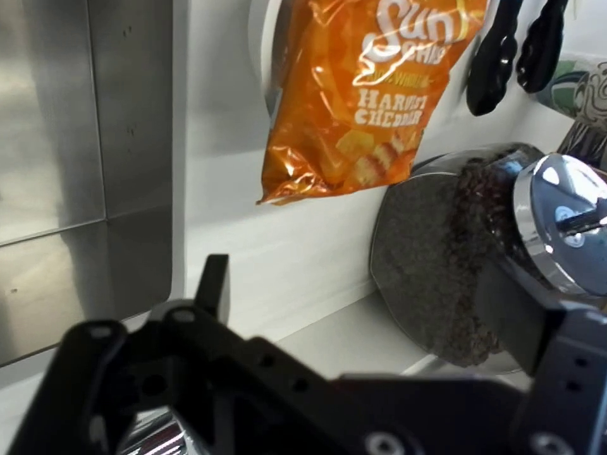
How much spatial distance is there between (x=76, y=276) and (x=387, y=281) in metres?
0.314

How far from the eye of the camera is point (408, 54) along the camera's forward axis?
0.810ft

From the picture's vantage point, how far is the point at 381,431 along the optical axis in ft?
0.237

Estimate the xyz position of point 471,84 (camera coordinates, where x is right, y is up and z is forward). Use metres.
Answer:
(0.161, 0.138, 0.463)

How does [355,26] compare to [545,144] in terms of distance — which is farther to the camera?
[545,144]

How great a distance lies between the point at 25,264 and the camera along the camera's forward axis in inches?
15.78

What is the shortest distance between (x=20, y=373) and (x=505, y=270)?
327 mm

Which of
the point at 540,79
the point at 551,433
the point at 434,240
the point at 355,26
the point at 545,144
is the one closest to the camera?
the point at 551,433

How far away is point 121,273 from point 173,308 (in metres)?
0.325

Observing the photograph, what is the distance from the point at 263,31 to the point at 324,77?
0.122 ft

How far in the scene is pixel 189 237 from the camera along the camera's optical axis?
0.331m

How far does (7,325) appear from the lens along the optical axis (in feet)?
1.135

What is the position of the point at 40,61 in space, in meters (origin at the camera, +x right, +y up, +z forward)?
(-0.213, 0.135, 0.361)

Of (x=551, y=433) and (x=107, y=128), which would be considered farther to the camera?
(x=107, y=128)

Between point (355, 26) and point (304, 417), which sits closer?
point (304, 417)

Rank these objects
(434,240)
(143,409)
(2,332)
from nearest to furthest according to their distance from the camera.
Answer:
(143,409) → (2,332) → (434,240)

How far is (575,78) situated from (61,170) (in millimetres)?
542

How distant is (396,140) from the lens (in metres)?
0.270

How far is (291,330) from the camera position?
0.506 meters

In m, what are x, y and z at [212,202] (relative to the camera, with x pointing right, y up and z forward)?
(-0.066, 0.018, 0.329)

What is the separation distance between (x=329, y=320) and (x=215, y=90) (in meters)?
0.331

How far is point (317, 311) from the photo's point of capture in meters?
0.520

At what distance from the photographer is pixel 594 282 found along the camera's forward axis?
38.9 cm
